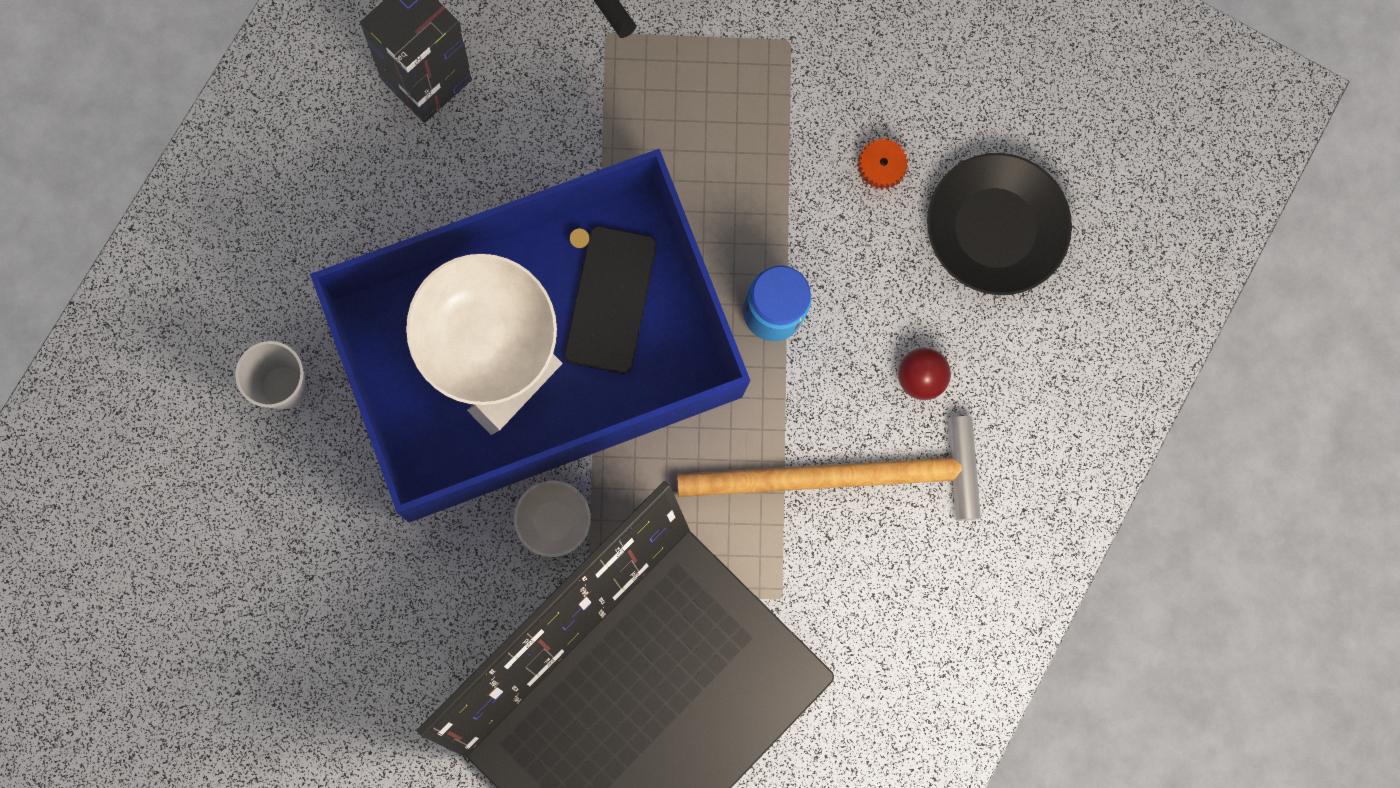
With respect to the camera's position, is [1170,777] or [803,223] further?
[1170,777]

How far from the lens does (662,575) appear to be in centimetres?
199.7

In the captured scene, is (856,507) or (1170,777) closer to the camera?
(856,507)

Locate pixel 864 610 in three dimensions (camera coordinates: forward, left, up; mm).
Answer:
(2016, -176, -231)

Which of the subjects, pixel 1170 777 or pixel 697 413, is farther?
pixel 1170 777

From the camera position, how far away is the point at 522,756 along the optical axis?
6.434ft

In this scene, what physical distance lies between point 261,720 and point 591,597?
1.259 ft

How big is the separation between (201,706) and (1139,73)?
1.232 m

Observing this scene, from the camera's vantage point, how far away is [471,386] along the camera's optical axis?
75.98 inches

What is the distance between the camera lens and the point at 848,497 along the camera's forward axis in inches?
80.05

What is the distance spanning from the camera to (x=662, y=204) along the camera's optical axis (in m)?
2.050

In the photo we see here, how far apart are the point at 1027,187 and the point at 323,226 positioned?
772 millimetres

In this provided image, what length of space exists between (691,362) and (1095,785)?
120.9cm

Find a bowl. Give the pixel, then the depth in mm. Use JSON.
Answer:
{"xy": [481, 329], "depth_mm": 1948}

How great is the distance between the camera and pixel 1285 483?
2.958 m

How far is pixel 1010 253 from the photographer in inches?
81.83

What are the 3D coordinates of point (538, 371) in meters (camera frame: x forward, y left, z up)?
(1.922, 0.164, 0.023)

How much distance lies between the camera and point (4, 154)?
9.623 feet
